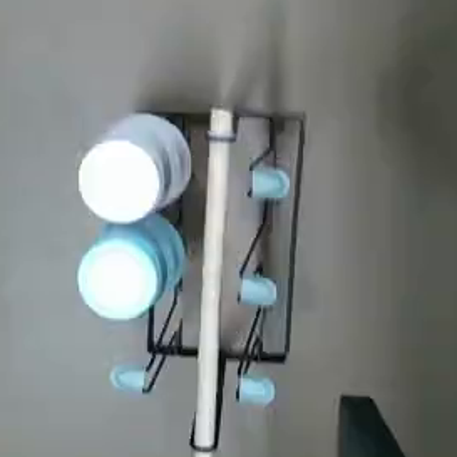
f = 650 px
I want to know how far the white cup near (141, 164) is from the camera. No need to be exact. 17in
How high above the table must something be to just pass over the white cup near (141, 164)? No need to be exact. 7in
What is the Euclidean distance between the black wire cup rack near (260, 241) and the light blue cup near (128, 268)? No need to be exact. 8in
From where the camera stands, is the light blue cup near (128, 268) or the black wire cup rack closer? The light blue cup
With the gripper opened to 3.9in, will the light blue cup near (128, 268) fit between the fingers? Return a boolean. True
